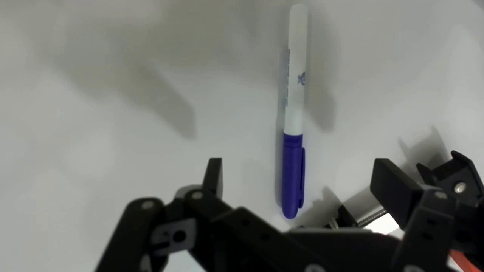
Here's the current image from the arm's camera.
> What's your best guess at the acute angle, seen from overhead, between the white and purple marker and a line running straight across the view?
~88 deg
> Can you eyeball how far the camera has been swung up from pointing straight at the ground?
~19 deg
